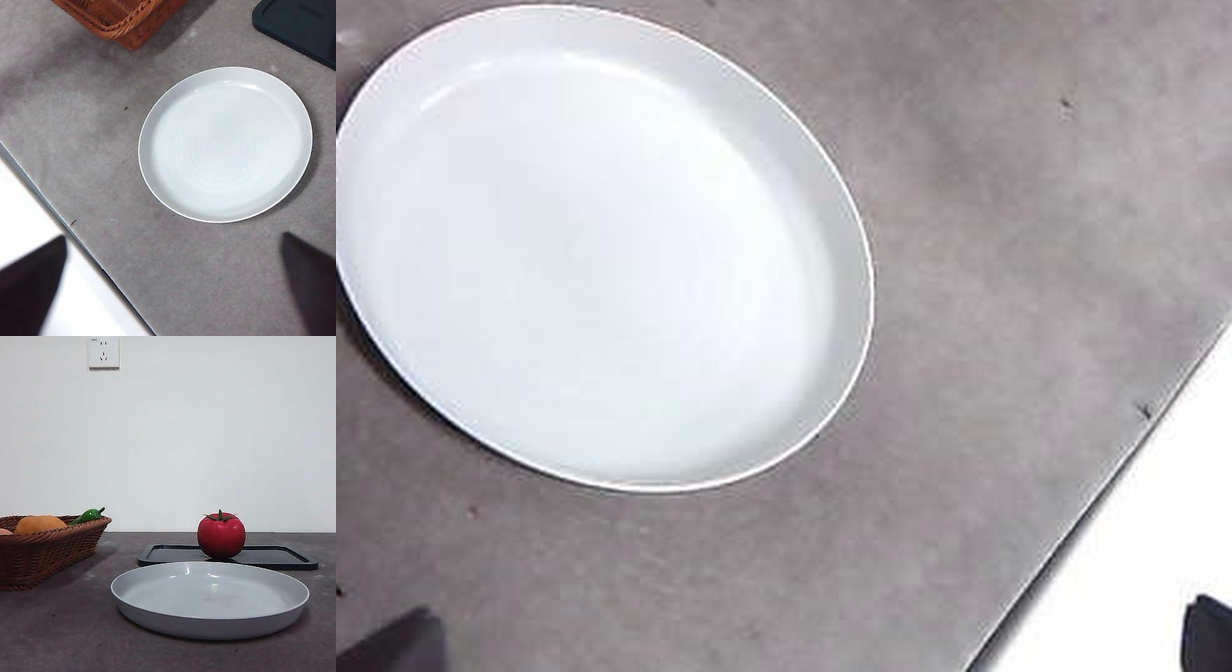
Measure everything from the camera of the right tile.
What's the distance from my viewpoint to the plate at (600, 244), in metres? 0.397 metres
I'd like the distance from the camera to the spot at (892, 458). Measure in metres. 0.413 metres
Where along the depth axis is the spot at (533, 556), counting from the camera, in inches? 13.4 inches
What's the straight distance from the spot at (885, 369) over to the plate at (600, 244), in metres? 0.116 metres
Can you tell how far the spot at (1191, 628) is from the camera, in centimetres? 11.6 centimetres
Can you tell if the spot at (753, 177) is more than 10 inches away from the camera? Yes
